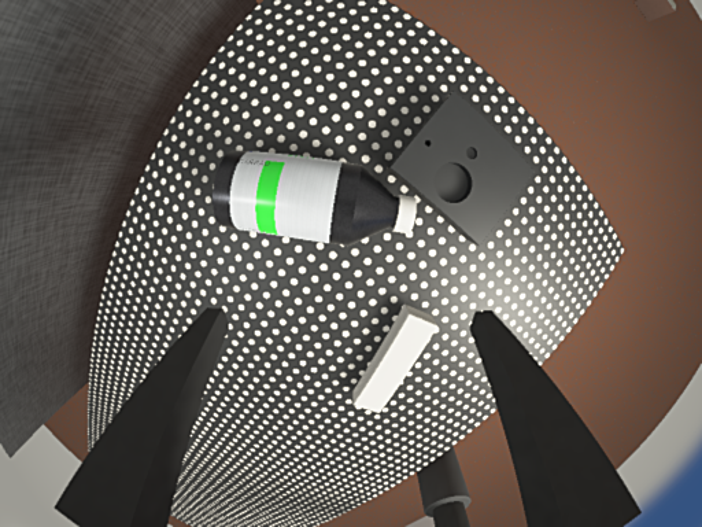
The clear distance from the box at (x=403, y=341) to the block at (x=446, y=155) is 85 mm.
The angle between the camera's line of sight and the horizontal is 75°.
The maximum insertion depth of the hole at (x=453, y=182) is 11 mm.
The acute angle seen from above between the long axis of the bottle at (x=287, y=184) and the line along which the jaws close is 9°.
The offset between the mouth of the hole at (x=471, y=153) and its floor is 5 mm.
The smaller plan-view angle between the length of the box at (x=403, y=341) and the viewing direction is 23°.
